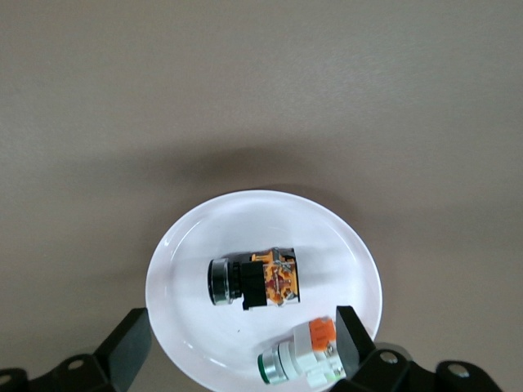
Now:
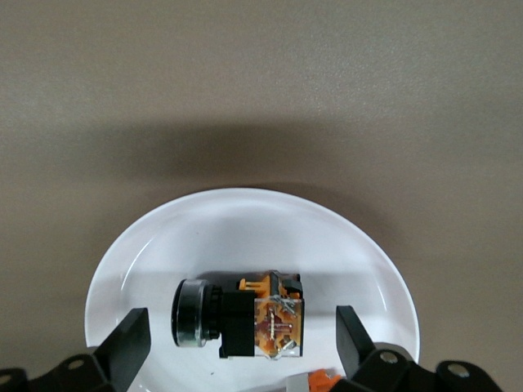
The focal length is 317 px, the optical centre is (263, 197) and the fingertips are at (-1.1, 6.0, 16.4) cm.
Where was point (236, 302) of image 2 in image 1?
[251, 269]
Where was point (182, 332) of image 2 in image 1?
[216, 294]
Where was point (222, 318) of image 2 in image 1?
[242, 279]
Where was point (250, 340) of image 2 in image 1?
[263, 295]
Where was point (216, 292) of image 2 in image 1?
[236, 265]
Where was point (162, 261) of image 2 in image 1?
[195, 249]
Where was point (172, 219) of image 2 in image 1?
[199, 218]
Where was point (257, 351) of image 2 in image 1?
[269, 302]
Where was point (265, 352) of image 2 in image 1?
[274, 302]
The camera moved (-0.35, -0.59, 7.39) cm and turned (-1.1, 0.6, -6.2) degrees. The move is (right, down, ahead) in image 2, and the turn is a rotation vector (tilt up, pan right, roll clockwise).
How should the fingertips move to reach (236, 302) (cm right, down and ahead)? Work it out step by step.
In image 1: (251, 269)
Lens distortion: small
Corrected for the turn = (251, 269) rotated by (1.1, -0.6, 6.2) degrees = (240, 261)
Shift in y = 261 - 302 = -41 px
Pixels from centre = 261 - 197 = 64 px
Depth = (focal length * move down - pixels from centre * move ahead) / shift = (317 * (-0.59) - 64 * 7.39) / (-41) = (-187.03 - 472.96) / (-41) = -659.99 / (-41) = 16.1 cm
Right of the camera = (x - centre x) * depth / focal length = (236 - 263) * 16.1 / 317 = -1.4 cm
Down from the camera = (y - centre y) * depth / focal length = (302 - 197) * 16.1 / 317 = 5.3 cm
From the fingertips = (right, down, depth) - fingertips = (-1.4, 5.3, 16.1) - (-1.1, 6.0, 16.4) = (-0.3, -0.7, -0.3) cm
Between the fingers? yes
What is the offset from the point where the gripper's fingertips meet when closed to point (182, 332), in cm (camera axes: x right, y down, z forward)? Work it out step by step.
In image 1: (216, 294)
Lens distortion: small
Corrected for the turn = (216, 294) rotated by (1.1, -0.6, 6.2) degrees = (203, 282)
Shift in y = 282 - 332 = -50 px
Pixels from centre = 282 - 197 = 85 px
Depth = (focal length * move down - pixels from centre * move ahead) / shift = (317 * (-0.59) - 85 * 7.39) / (-50) = (-187.03 - 628.15) / (-50) = -815.18 / (-50) = 16.3 cm
Right of the camera = (x - centre x) * depth / focal length = (182 - 263) * 16.3 / 317 = -4.2 cm
Down from the camera = (y - centre y) * depth / focal length = (332 - 197) * 16.3 / 317 = 6.9 cm
From the fingertips = (right, down, depth) - fingertips = (-4.2, 6.9, 16.3) - (-1.1, 6.0, 16.4) = (-3.1, 0.9, -0.1) cm
Between the fingers? maybe
